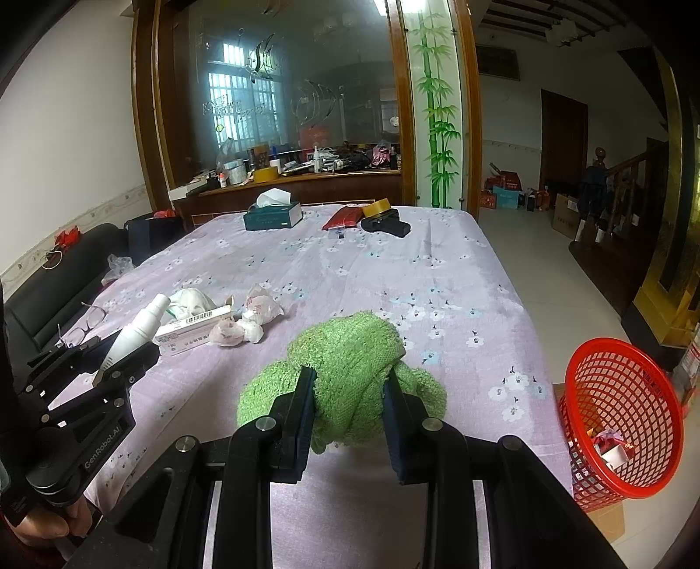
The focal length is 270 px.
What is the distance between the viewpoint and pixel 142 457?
0.177 meters

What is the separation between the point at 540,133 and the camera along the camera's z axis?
275.4cm

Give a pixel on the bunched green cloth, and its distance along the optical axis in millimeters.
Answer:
(346, 372), 110 millimeters

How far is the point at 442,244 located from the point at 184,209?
133.2 cm

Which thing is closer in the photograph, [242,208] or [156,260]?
[156,260]

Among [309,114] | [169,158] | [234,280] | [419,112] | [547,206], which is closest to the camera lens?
[234,280]

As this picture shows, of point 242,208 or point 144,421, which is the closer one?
point 144,421

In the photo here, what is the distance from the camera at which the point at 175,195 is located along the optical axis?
1.113m

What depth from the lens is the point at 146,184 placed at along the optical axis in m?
1.202

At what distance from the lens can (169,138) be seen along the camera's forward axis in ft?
3.387

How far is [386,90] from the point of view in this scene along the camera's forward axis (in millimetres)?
792

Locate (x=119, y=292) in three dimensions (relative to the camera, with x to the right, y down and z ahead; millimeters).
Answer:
(-564, -26, 495)

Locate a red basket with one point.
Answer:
(621, 416)

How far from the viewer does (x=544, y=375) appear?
0.715 ft

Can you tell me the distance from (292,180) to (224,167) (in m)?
0.392

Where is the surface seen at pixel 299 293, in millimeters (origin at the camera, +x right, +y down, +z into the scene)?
(-70, -14, 408)

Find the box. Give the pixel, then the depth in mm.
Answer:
(193, 328), 295 mm

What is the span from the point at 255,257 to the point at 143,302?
0.872 feet

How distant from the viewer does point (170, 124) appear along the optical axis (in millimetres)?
997

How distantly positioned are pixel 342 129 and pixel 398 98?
29.7 centimetres

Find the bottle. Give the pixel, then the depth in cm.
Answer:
[136,337], 15.2 cm
